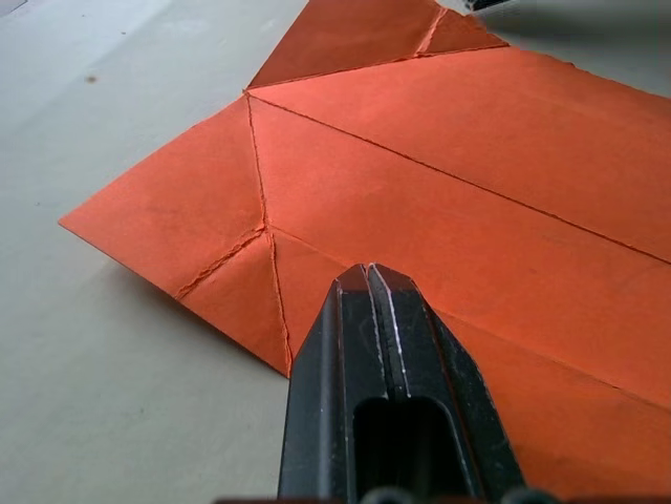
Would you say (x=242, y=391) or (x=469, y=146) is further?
(x=469, y=146)

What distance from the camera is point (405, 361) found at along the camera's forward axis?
0.202 ft

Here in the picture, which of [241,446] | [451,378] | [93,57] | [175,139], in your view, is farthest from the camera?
[93,57]

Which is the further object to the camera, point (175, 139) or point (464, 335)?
point (175, 139)

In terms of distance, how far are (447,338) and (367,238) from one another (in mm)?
43

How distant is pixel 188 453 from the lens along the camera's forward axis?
0.282 ft

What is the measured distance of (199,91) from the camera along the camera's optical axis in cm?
14.8

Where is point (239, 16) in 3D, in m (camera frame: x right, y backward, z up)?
(-0.040, -0.171, 0.097)

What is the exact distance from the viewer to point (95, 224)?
0.107 metres

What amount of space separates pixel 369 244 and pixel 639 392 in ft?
0.225

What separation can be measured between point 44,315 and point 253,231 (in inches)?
2.21

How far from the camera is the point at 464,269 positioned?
105 mm

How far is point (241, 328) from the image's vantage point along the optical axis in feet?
0.311

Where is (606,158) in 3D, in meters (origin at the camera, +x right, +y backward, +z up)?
(0.082, -0.124, 0.028)

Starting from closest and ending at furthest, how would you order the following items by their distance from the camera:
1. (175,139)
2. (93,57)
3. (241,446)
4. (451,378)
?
1. (451,378)
2. (241,446)
3. (175,139)
4. (93,57)

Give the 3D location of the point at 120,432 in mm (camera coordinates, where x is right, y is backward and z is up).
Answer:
(-47, -89, -39)

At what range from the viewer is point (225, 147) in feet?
0.412

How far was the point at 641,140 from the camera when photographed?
12.8 centimetres

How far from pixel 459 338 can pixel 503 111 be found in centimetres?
7.9

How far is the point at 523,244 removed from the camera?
0.358 ft

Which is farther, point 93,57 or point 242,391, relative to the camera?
point 93,57

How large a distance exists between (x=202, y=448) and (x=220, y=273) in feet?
0.128

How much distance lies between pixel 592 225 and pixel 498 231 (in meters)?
0.027
